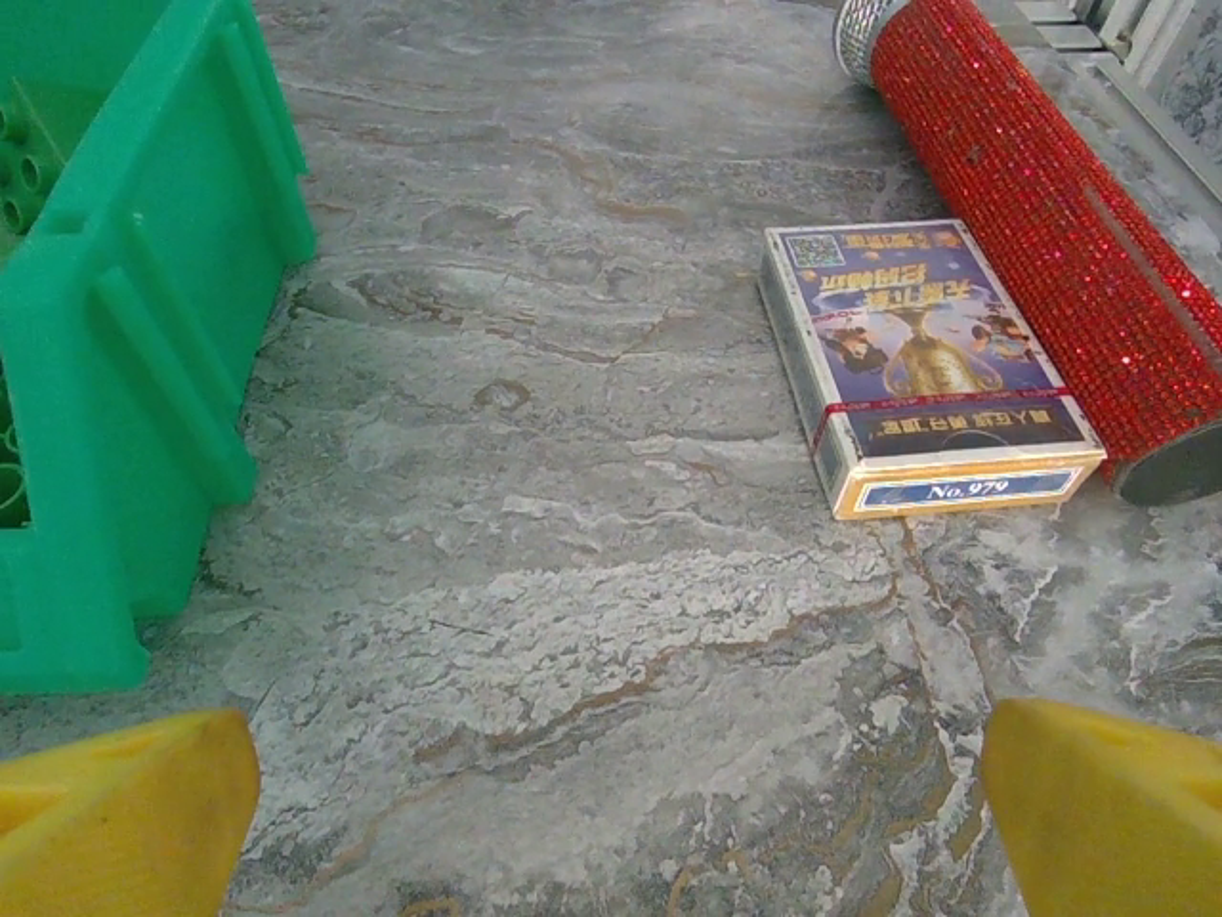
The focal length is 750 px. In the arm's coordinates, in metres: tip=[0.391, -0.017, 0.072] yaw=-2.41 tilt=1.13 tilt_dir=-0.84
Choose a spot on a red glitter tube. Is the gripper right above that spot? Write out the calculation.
Red glitter tube: pixel (1117, 310)
Going straight down, the gripper lands at: (621, 844)
Gap right in the picture ≈ 0.117 m
Gap up in the picture ≈ 0.102 m
Picture right, in the arm's axes = (cos(yaw), sin(yaw)) = (cos(-2.41), sin(-2.41)) = (-0.744, -0.668)
Picture up, in the arm's axes = (-sin(yaw), cos(yaw)) = (0.668, -0.744)
Move = gap right × picture right + gap up × picture up = 0.117 × (-0.744, -0.668) + 0.102 × (0.668, -0.744) = (-0.019, -0.154) m
Target = tip + move = (0.391, -0.017) + (-0.019, -0.154) = (0.372, -0.171) m
Length of the move = √((-0.019)² + (-0.154)²) = 0.155 m
Lined up (within 0.02 m)? 0.155 ≥ 0.02, so no
